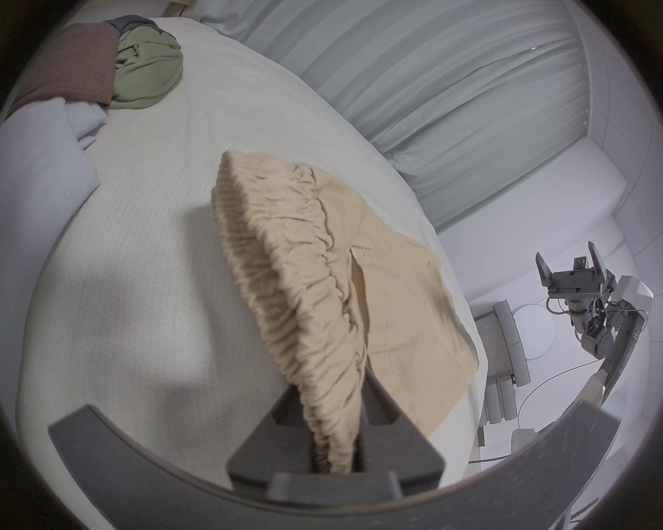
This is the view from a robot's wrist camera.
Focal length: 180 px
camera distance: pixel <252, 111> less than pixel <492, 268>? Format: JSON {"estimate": true}
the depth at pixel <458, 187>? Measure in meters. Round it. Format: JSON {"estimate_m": 1.4}
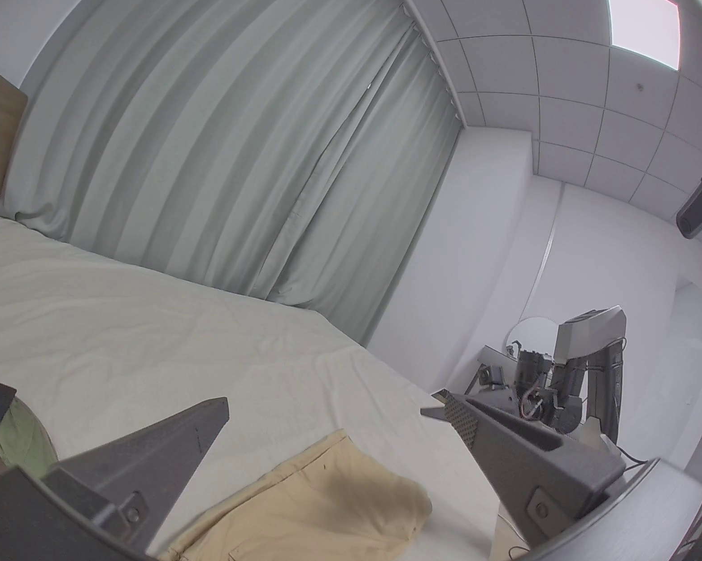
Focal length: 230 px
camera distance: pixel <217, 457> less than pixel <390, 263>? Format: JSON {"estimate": true}
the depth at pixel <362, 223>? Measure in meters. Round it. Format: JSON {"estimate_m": 1.7}
